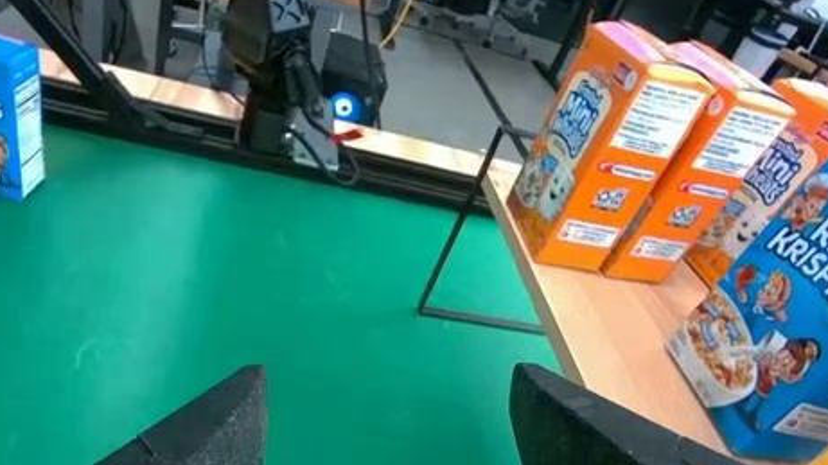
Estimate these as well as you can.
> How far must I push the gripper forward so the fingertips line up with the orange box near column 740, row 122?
213 mm or so.
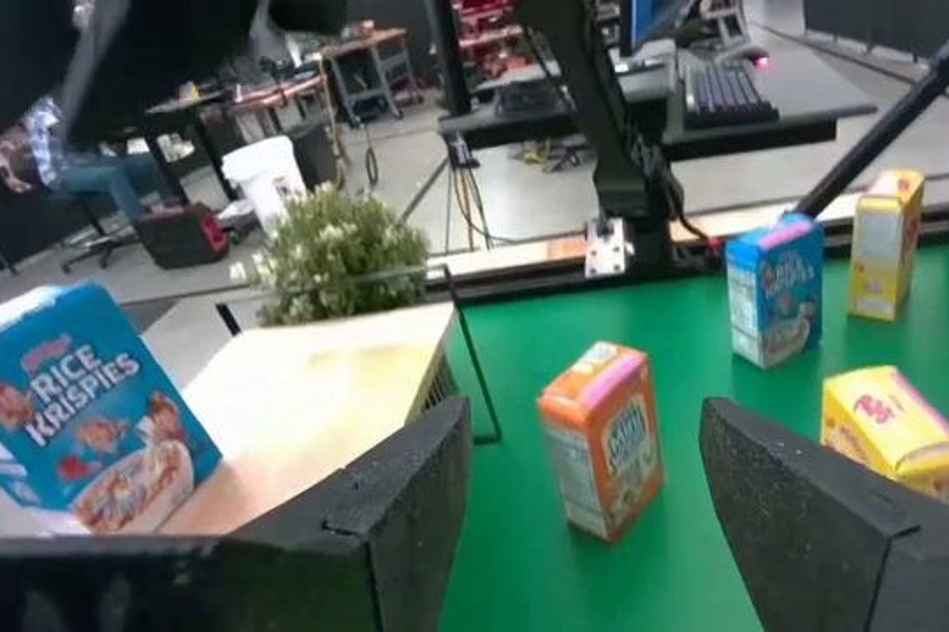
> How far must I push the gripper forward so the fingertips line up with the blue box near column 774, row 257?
368 mm or so.
